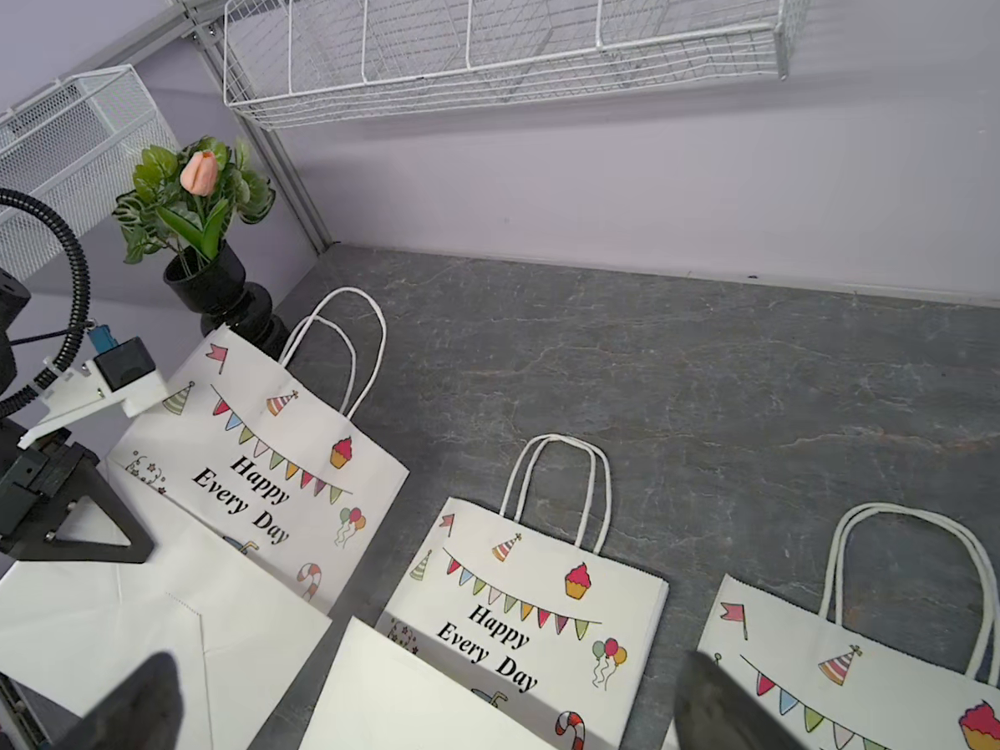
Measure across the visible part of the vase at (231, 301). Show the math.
Physical size ≈ 9.0 cm
Edges: (201, 327), (255, 282)
Size in pixels = √((255 − 201)² + (327 − 282)²) = 70 px
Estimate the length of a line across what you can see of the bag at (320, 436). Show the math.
Physical size ≈ 19.4 cm
Edges: (197, 348), (397, 491)
Size in pixels = √((397 − 197)² + (491 − 348)²) = 246 px
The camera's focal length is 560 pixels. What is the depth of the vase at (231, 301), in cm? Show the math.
Distance = focal length × physical size / size in pixels = 560 × 9.0 / 70 = 72.0 cm
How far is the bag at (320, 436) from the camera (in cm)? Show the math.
Distance = focal length × physical size / size in pixels = 560 × 19.4 / 246 = 44.2 cm
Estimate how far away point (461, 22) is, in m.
0.585
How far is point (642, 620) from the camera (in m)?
0.424
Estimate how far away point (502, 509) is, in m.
0.528
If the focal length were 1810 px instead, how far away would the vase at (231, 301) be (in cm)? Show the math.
Distance = focal length × physical size / size in pixels = 1810 × 9.0 / 70 = 232.7 cm
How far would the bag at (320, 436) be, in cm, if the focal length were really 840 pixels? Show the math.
Distance = focal length × physical size / size in pixels = 840 × 19.4 / 246 = 66.2 cm
